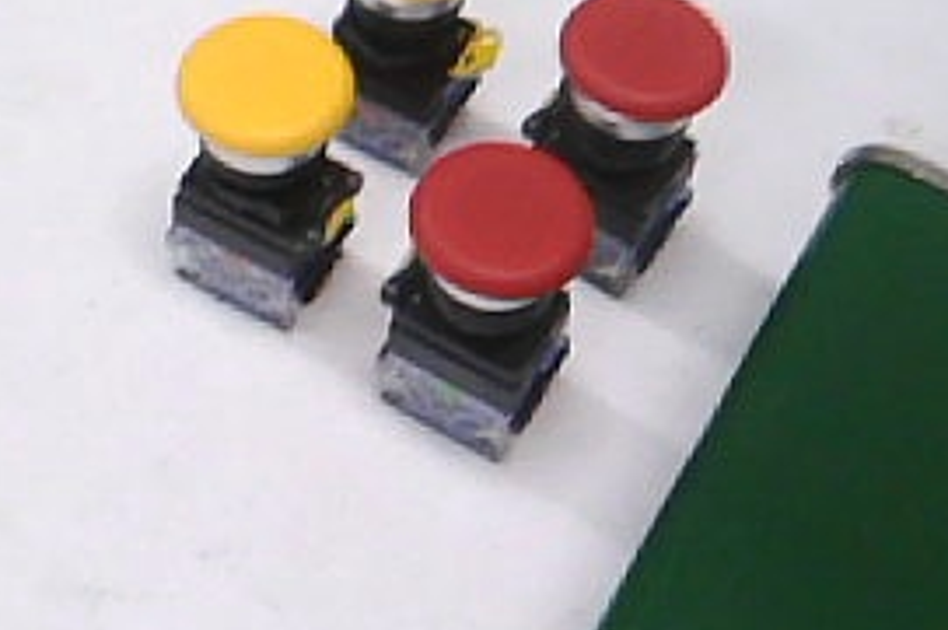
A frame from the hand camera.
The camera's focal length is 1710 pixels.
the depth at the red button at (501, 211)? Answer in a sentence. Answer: The red button at (501, 211) lies at roughly 13.6 inches from the camera.
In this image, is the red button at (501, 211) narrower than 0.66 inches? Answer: nope
